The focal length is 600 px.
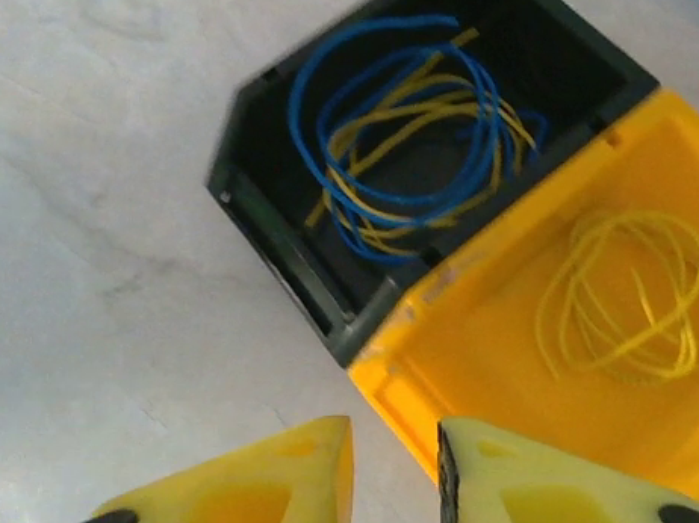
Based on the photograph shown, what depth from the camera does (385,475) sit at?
11.28 inches

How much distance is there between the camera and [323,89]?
0.287m

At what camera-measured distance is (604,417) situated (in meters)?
0.274

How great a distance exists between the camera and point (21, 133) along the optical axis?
37.1 centimetres

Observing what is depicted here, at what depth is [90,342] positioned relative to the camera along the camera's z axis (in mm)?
327

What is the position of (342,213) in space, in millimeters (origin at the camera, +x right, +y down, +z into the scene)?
(-3, -25, 305)

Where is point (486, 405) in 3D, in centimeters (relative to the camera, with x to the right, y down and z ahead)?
(6.5, 6.8, 28.3)

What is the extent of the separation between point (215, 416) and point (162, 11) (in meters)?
0.258

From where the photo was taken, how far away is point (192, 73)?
0.366 metres

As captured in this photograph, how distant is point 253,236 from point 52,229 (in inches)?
5.32

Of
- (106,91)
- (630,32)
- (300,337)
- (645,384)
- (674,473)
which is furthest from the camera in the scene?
(106,91)

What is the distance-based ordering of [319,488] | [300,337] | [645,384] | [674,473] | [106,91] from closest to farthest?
1. [319,488]
2. [674,473]
3. [645,384]
4. [300,337]
5. [106,91]

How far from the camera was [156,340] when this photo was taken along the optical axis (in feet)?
1.054

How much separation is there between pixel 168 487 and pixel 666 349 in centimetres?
25.3

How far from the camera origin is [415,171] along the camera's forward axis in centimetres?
31.9

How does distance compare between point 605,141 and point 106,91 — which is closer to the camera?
point 605,141

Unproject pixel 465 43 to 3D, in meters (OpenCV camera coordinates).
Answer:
(0.063, -0.120, 0.315)

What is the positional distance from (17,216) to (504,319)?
0.282 metres

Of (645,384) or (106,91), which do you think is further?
(106,91)

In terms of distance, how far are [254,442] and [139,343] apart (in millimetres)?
81

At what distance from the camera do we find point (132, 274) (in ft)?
1.096

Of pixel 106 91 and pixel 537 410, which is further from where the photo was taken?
pixel 106 91

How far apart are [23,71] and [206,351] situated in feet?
0.741
